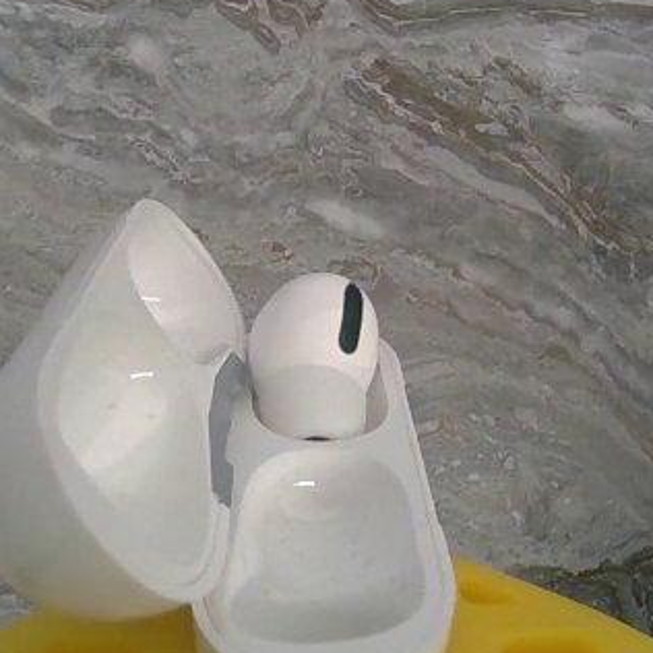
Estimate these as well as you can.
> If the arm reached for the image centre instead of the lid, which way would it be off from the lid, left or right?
right
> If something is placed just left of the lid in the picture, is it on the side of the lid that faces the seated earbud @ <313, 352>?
no
